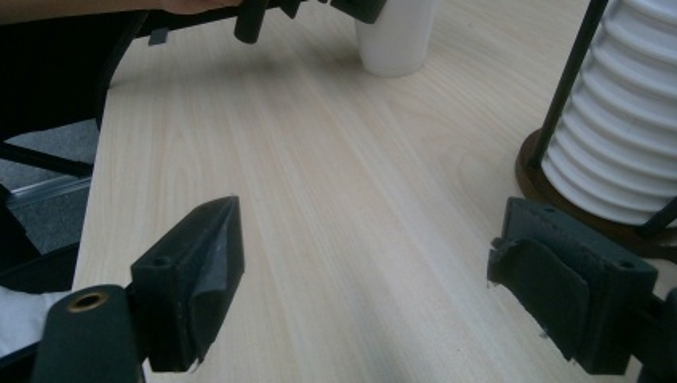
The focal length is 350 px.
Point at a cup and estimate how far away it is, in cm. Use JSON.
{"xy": [398, 37], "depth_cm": 29.2}
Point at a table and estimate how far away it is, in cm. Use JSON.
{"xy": [336, 198], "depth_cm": 22.6}
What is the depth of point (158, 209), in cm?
23.1
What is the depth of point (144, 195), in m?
0.241
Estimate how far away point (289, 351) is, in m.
0.162
